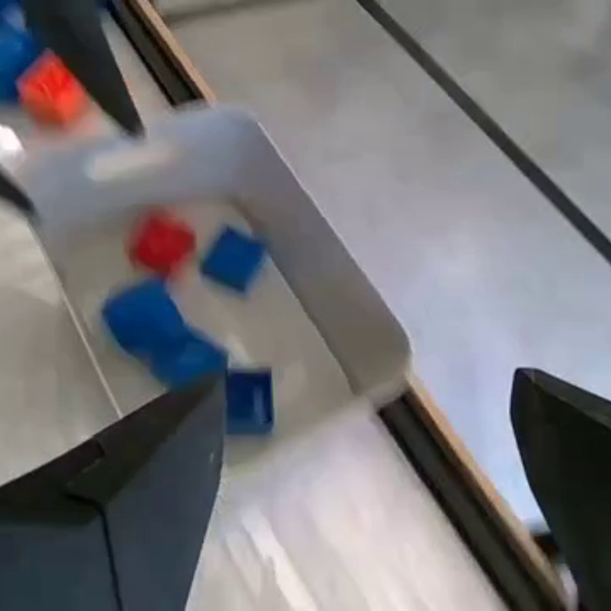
I'd like to know the width of the red block @ (163, 238).
approximately 4 centimeters
check: width of the blue block @ (231, 263) < 2 centimeters?
no
